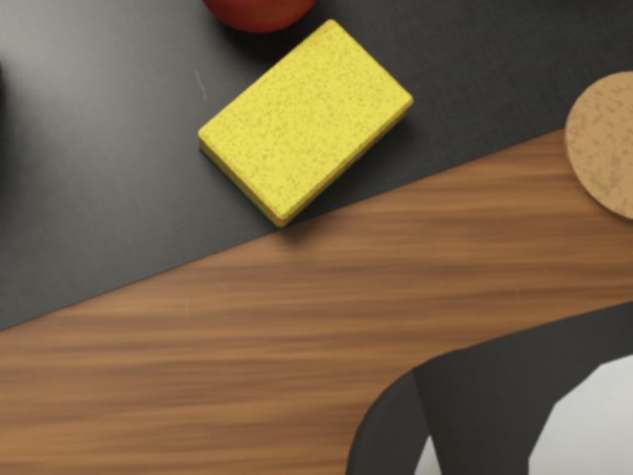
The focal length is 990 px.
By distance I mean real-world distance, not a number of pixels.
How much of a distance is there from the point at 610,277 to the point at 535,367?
0.231 meters

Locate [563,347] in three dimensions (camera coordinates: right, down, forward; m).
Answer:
(0.075, 0.033, 0.299)

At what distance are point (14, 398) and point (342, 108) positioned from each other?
0.693 feet

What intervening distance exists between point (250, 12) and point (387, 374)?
0.623 ft

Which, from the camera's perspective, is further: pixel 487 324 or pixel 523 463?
pixel 487 324

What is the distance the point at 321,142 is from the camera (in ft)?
1.596

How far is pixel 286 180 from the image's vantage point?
47.9 centimetres

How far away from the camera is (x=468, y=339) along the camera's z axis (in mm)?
496

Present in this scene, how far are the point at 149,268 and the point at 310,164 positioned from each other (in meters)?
0.094

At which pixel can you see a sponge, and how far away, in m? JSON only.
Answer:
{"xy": [304, 124], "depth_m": 0.488}

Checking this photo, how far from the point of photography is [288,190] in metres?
0.478

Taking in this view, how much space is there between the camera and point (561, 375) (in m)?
0.298

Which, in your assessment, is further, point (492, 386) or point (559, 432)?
point (492, 386)

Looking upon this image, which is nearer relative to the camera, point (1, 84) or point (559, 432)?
point (559, 432)

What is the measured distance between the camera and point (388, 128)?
0.503m

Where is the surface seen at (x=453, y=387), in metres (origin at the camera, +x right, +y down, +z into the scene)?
(0.044, 0.048, 0.317)

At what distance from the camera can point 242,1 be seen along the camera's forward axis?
477 mm

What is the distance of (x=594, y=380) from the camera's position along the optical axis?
0.286 meters
